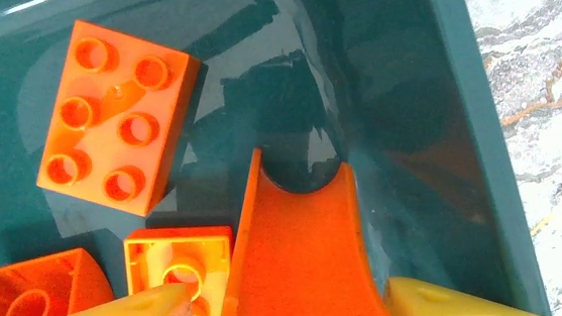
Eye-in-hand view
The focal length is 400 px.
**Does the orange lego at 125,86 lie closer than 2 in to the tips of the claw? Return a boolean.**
false

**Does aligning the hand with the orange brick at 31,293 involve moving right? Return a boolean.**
false

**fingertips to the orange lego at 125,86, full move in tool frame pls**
left: 1.7 in / up: 1.7 in / forward: 1.4 in

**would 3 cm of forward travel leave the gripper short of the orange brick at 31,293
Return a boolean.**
false

